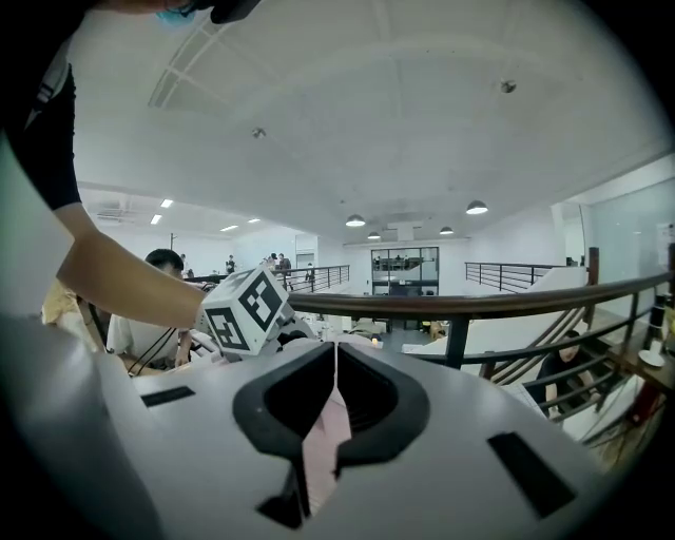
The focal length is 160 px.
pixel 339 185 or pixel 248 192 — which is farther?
pixel 339 185

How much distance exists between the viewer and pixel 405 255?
727.1 cm

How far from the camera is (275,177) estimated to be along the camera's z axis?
321.6cm

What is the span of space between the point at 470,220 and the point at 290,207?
22.301 ft

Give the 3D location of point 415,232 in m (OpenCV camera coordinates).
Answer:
(3.375, -1.429, 6.508)

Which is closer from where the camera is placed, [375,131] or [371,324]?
[375,131]

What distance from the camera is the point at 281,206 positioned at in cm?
372.3

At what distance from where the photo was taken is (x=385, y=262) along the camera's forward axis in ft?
24.947

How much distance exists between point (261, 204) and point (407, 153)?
345.8cm

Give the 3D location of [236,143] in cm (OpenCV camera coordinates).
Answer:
(-180.9, -216.9, 215.1)

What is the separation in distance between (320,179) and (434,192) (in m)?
3.558

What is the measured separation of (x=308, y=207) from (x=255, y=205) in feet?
5.978

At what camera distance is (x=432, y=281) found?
6.957 metres

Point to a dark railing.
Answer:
(485, 307)

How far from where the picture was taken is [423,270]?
708.3cm

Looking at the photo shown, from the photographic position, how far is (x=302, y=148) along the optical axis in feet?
9.043

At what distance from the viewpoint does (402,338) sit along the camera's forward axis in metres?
6.930

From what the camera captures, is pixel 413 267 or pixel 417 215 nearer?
pixel 417 215
